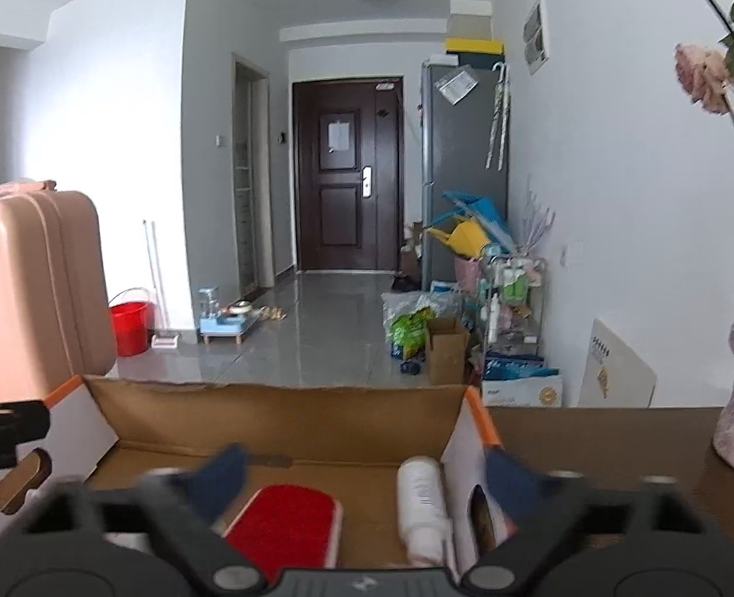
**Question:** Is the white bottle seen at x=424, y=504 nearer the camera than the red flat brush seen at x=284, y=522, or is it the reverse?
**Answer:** the red flat brush

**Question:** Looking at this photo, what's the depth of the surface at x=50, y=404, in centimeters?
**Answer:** 27.1 centimeters

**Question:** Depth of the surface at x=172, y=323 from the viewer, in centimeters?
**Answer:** 272.3 centimeters

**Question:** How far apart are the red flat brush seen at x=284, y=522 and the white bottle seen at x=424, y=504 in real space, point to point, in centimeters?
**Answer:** 9.1 centimeters

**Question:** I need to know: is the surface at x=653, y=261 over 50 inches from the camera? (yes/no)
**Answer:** no

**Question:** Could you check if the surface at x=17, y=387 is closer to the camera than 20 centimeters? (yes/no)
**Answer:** no

